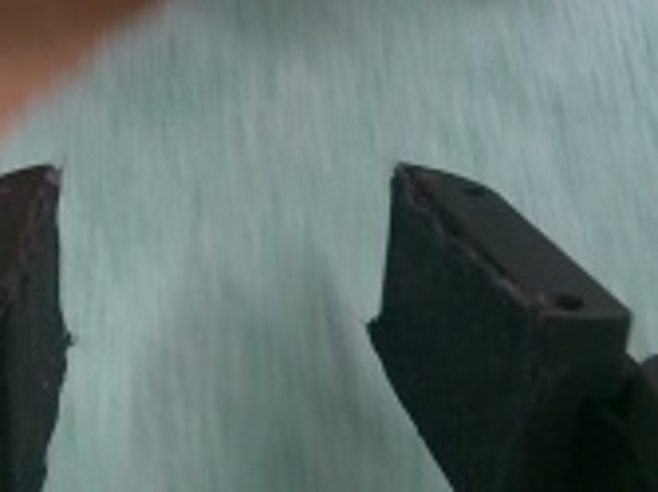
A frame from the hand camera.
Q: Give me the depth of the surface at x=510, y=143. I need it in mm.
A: Roughly 161 millimetres.
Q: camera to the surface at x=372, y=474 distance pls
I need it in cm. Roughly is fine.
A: Looks like 13 centimetres.
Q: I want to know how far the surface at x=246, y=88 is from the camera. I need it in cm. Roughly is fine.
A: Looks like 16 centimetres.
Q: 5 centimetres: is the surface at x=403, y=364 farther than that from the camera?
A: Yes.
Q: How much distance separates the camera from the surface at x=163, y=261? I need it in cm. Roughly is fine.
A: The depth is 14 centimetres.
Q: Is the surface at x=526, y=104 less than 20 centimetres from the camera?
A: Yes.
